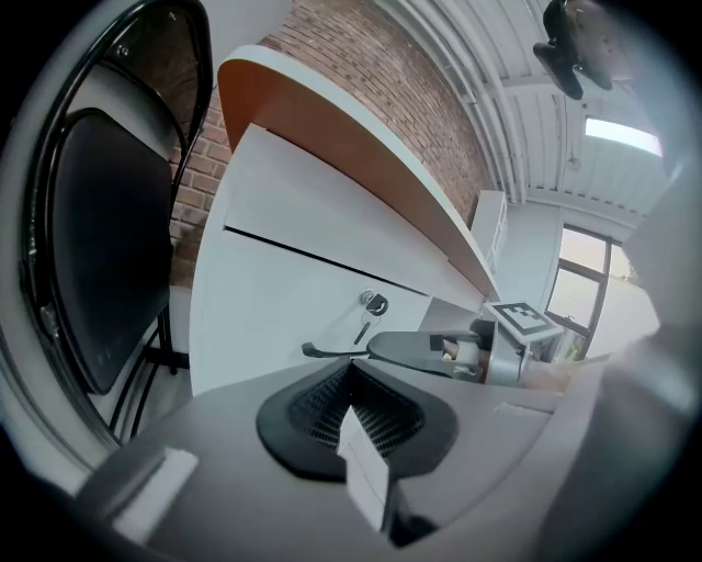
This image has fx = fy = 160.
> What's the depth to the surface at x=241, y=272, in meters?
0.117 meters
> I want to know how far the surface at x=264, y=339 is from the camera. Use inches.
5.6 inches
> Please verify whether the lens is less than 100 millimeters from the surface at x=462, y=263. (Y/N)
N
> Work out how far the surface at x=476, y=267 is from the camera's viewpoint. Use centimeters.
25.4 centimeters
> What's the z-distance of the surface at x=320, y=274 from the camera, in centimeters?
15.5 centimeters
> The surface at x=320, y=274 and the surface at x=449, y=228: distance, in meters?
0.146 meters
